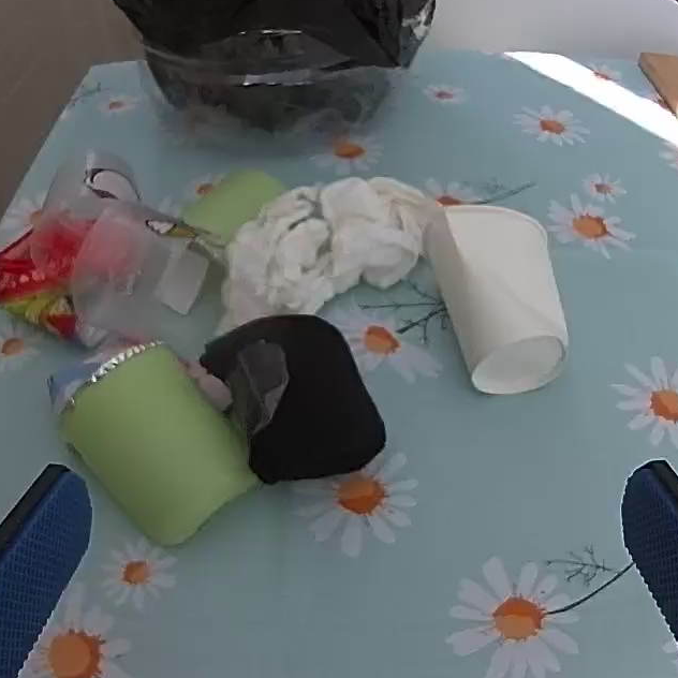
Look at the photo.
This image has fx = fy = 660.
> If someone said the white paper cup is to the right of the black wad in this photo, would they be wrong?
no
> If the black wad tows the white paper cup behind it, which way is the pair heading in the image, left or right?
left
> If detections are sorted by top-left-origin y in ascending order, which comes first, the white paper cup or the black wad?
the white paper cup
